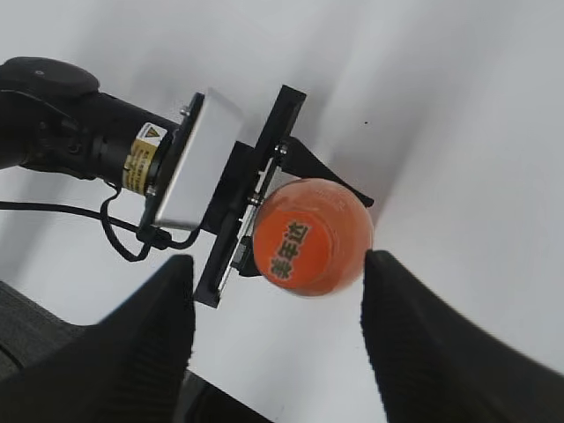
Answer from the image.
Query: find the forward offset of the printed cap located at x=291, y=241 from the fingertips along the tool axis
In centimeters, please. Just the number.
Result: 3.7
